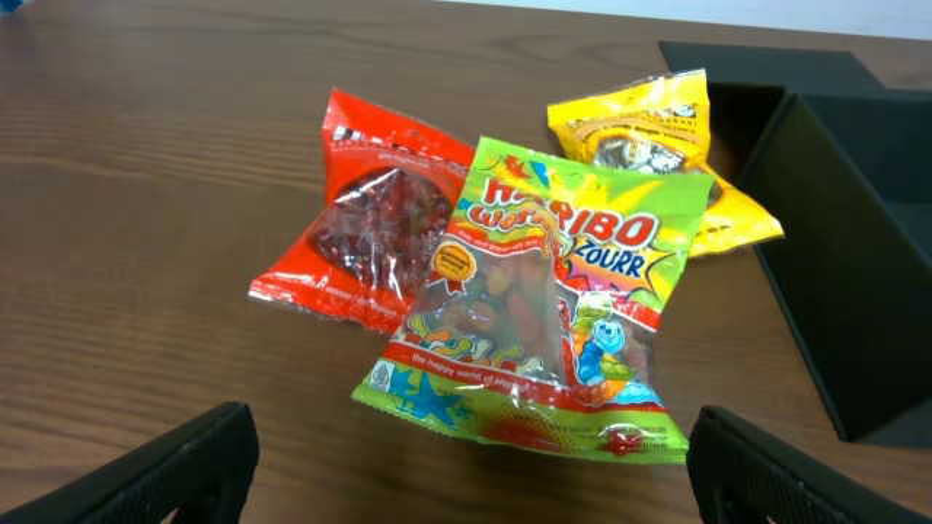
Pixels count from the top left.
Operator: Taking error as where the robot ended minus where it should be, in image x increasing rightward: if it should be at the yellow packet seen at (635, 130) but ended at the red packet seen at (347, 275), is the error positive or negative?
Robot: negative
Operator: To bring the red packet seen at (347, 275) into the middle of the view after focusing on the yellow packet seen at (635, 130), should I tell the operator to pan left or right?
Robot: left
